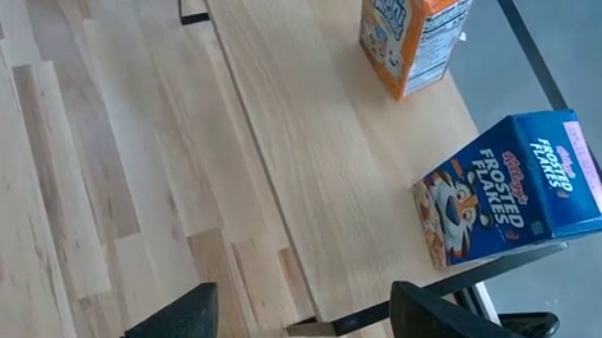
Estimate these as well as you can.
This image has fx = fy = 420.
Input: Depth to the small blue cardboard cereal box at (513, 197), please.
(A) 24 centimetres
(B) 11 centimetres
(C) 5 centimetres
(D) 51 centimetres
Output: (A)
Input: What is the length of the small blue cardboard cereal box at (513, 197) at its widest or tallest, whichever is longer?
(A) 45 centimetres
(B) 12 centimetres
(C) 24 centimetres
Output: (B)
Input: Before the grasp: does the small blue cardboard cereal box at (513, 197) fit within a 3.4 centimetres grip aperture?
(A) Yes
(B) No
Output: (B)
